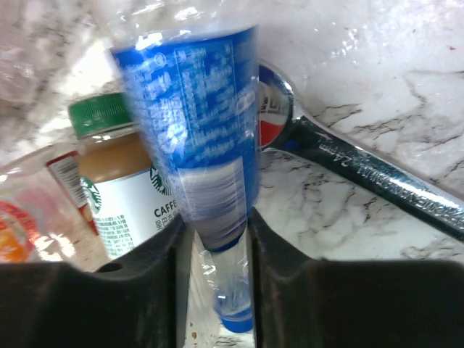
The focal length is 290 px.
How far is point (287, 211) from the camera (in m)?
0.168
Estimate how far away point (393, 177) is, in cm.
13.6
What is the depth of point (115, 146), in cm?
14.7
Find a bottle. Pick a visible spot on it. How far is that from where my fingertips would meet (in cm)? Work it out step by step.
Where the fingertips would meet: at (223, 213), depth ≈ 14.9 cm
Bottle: at (184, 54), depth ≈ 8.8 cm
Ahead = object depth - fingertip depth = 8.8 - 14.9 = -6.1 cm
Right of the fingertips ≈ -1.0 cm
Down from the fingertips ≈ -5.7 cm
Distance = √(ahead² + right² + down²) = √((-6.1)² + (-1.0)² + (-5.7)²) = 8.4 cm
